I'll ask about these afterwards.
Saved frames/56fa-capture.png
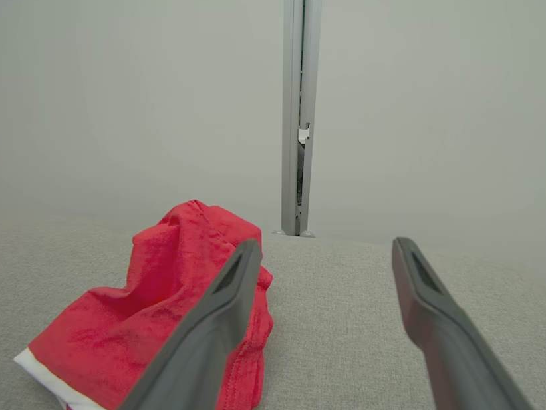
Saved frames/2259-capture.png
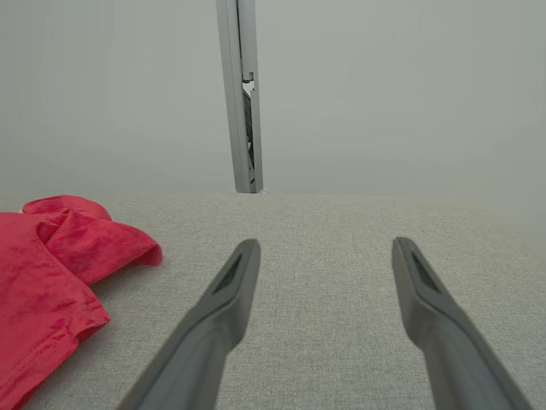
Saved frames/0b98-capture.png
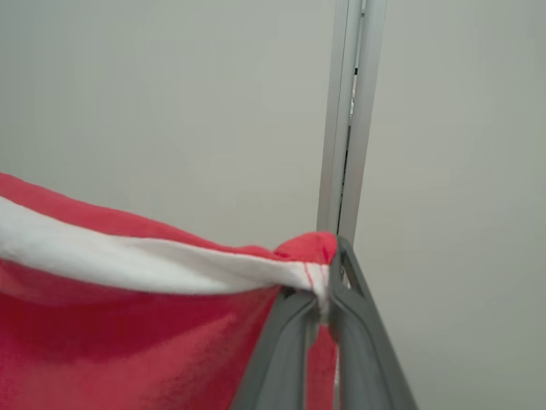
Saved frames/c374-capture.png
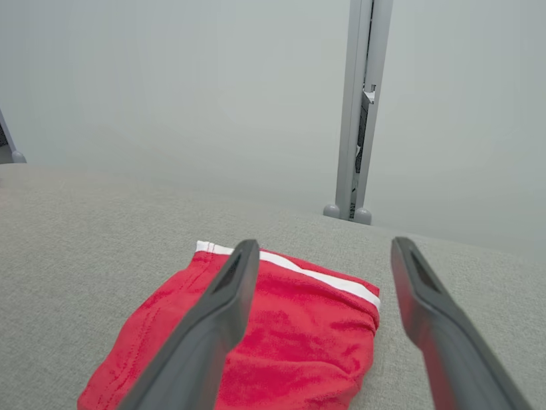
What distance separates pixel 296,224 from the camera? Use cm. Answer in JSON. {"estimate_cm": 43.4}
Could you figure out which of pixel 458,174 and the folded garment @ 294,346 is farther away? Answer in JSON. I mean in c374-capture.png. {"estimate": "pixel 458,174"}
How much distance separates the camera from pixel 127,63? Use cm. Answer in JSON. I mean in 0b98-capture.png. {"estimate_cm": 52.1}
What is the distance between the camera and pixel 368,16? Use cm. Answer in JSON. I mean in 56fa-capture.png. {"estimate_cm": 64.8}
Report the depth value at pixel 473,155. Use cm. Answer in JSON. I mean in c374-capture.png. {"estimate_cm": 59.3}
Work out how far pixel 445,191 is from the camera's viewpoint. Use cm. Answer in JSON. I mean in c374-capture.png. {"estimate_cm": 64.7}
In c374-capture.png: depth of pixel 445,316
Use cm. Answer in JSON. {"estimate_cm": 7.0}
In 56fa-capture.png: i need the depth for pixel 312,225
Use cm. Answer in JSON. {"estimate_cm": 83.4}
